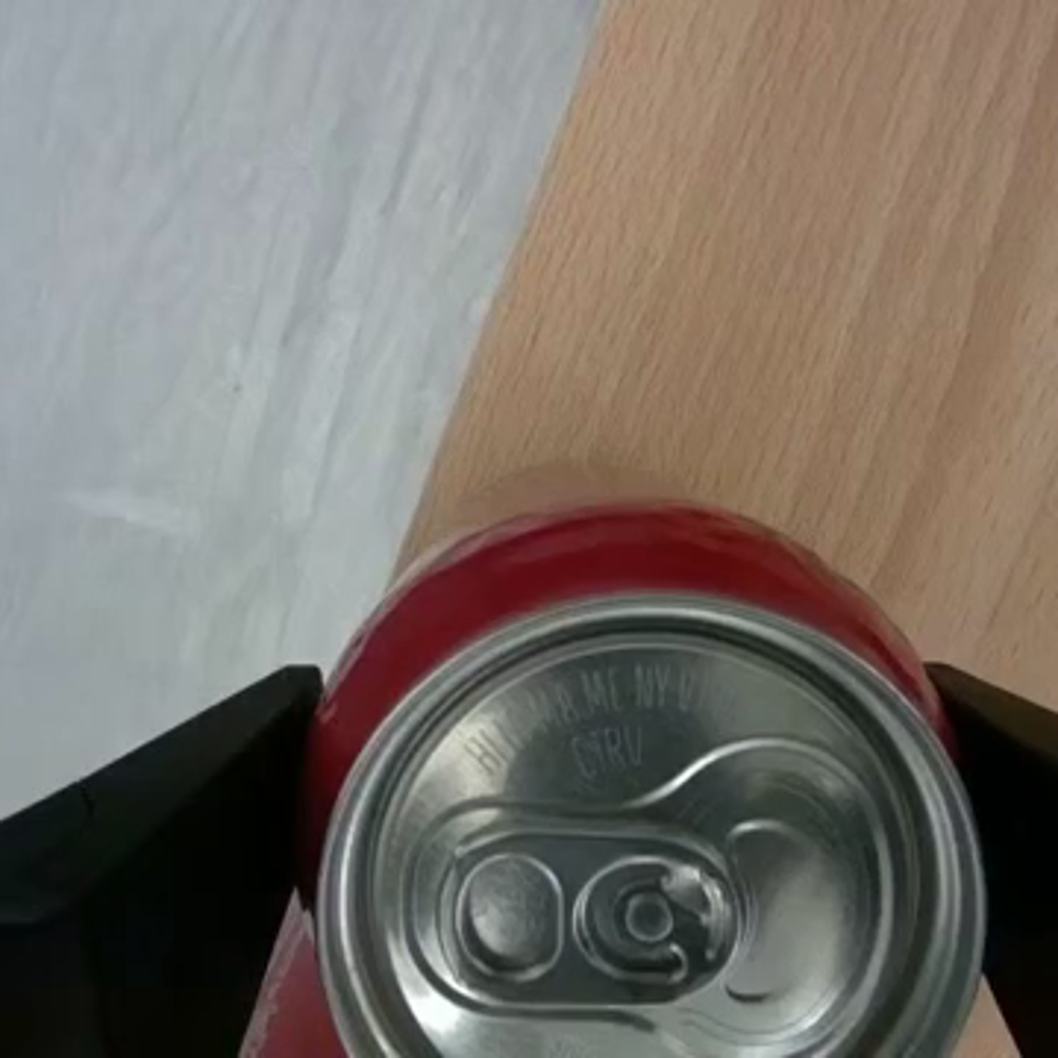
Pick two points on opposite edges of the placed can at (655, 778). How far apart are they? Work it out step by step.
Physical size ≈ 5.6 cm
Edge pixels: (307, 778), (956, 778)
Apparent size = 956 − 307 = 649 px
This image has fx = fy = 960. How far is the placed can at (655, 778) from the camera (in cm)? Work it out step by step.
Distance from the camera = focal length × physical size / apparent size = 960 × 5.6 / 649 = 8.3 cm
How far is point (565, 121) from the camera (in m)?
0.191
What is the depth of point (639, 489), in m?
0.198
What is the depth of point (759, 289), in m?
0.193
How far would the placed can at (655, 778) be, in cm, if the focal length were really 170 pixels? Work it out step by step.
Distance from the camera = focal length × physical size / apparent size = 170 × 5.6 / 649 = 1.5 cm
